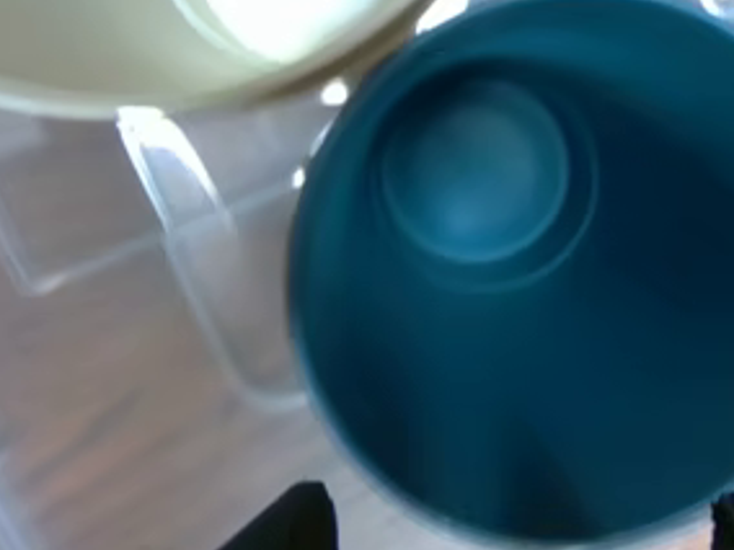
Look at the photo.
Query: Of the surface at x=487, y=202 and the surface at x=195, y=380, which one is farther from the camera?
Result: surface at x=195, y=380
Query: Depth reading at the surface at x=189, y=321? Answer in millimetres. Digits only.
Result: 311
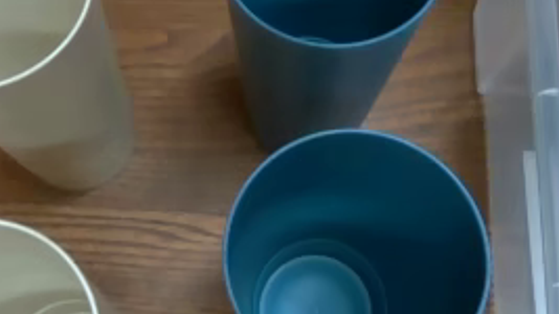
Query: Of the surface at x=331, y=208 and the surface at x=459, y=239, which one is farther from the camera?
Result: surface at x=331, y=208
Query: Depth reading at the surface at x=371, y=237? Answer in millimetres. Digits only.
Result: 342
